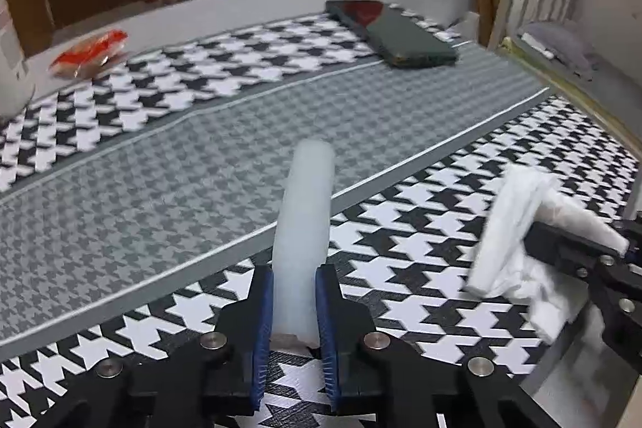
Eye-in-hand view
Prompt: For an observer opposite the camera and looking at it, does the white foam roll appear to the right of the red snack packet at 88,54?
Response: No

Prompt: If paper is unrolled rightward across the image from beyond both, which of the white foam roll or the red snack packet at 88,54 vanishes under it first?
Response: The red snack packet

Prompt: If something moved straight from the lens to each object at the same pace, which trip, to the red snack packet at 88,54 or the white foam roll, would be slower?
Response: The red snack packet

